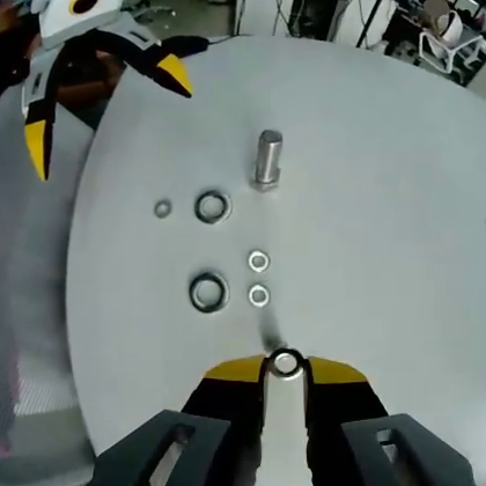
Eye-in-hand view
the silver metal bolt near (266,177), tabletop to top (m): 0.065
